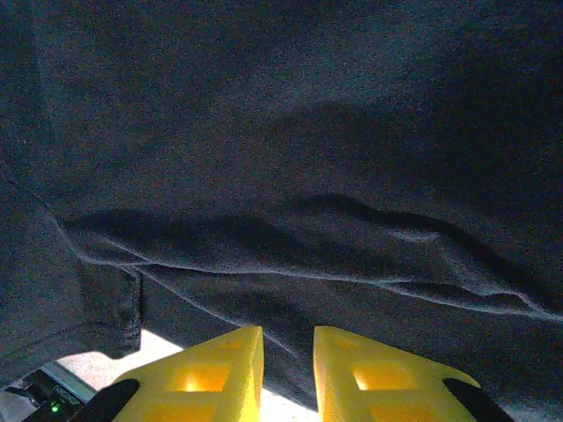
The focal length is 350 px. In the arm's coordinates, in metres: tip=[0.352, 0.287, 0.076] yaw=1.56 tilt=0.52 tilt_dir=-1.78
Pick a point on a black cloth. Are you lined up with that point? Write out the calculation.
Black cloth: at (288, 167)
Going straight down, the gripper lands at: (351, 261)
Gap right in the picture ≈ -0.030 m
Gap up in the picture ≈ 0.034 m
Picture right, in the arm's axes = (cos(yaw), sin(yaw)) = (cos(1.56), sin(1.56)) = (0.011, 1.000)
Picture up, in the arm's axes = (-sin(yaw), cos(yaw)) = (-1.000, 0.011)
Move = gap right · picture right + gap up · picture up = -0.030 · (0.011, 1.000) + 0.034 · (-1.000, 0.011) = (-0.034, -0.030) m
New position = tip + move = (0.352, 0.287) + (-0.034, -0.030) = (0.318, 0.257) m
Distance to move = √((-0.034)² + (-0.030)²) = 0.045 m
Lined up (within 0.02 m)? 0.045 ≥ 0.02, so no
